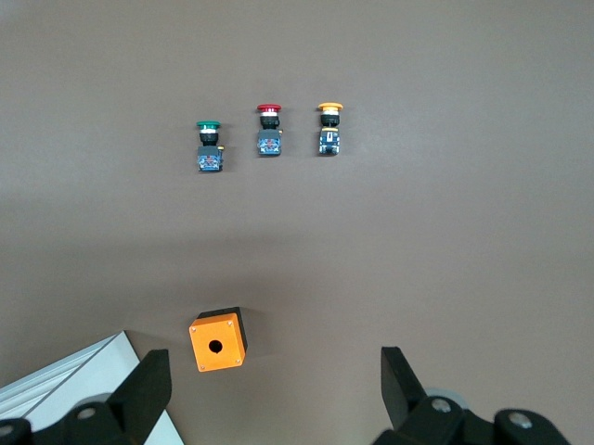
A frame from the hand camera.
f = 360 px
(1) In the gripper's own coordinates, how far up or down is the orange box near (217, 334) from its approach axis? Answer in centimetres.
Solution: Down: 16.1cm
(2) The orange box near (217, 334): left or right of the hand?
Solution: Left
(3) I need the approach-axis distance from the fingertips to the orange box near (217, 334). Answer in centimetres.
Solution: 38.8cm
